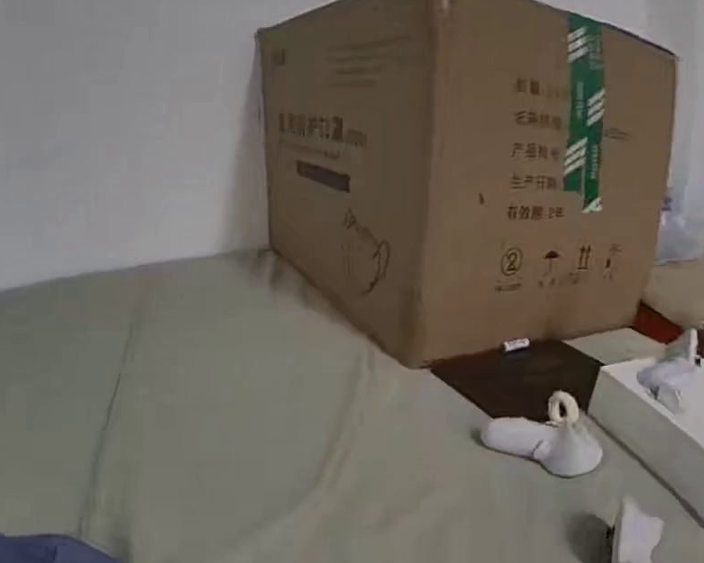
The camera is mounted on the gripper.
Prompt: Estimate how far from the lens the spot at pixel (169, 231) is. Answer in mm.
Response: About 1066 mm

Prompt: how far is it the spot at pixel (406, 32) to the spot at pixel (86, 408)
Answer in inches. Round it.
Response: About 23 in

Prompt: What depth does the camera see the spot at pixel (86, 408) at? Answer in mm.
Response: About 530 mm

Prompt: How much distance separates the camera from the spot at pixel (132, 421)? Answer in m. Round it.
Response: About 0.52 m

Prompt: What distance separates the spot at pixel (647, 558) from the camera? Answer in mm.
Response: About 359 mm

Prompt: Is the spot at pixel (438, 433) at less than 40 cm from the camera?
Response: No

